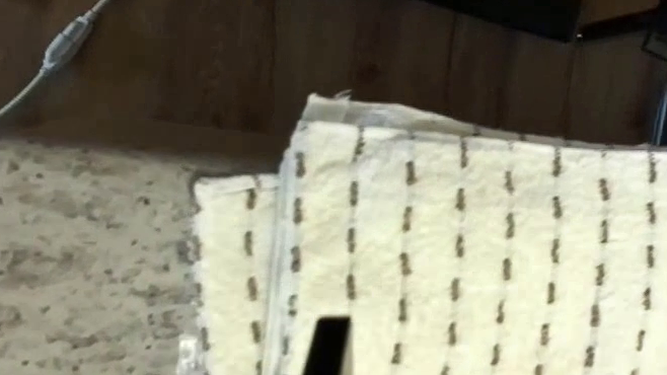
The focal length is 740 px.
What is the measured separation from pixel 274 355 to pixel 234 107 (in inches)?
37.36

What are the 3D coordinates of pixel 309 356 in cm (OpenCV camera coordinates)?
(-0.4, 3.1, 13.5)

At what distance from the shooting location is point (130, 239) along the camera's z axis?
0.303m

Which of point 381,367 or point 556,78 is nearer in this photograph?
point 381,367

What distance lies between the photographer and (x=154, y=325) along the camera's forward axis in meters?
0.308

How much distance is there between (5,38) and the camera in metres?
1.181

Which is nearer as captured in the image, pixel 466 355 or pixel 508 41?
pixel 466 355

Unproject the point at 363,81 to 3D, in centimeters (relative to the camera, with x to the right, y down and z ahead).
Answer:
(5.1, -17.1, 123.4)

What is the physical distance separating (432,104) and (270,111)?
0.266 m

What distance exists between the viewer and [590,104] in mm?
1278

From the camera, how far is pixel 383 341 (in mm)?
307

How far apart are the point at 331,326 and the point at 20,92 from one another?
1.157 meters

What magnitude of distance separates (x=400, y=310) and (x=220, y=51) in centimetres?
97.2

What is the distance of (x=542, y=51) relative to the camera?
4.113 ft

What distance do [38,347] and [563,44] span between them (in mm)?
1122

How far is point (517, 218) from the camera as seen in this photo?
307 millimetres

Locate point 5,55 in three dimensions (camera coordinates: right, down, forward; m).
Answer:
(-0.480, -0.192, 1.183)

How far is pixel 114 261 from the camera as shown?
0.303m

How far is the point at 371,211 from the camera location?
0.298 metres

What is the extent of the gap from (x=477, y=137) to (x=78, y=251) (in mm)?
167

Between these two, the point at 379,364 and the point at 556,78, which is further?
the point at 556,78
